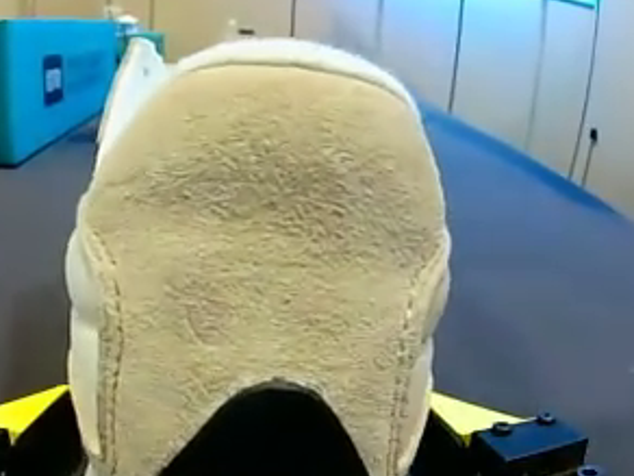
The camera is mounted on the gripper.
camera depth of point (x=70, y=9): 2183 mm
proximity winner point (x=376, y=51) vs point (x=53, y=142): point (x=53, y=142)
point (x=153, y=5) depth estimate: 2153 mm
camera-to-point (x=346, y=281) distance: 64 mm
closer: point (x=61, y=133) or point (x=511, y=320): point (x=511, y=320)
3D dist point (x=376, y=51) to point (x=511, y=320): 2108 mm
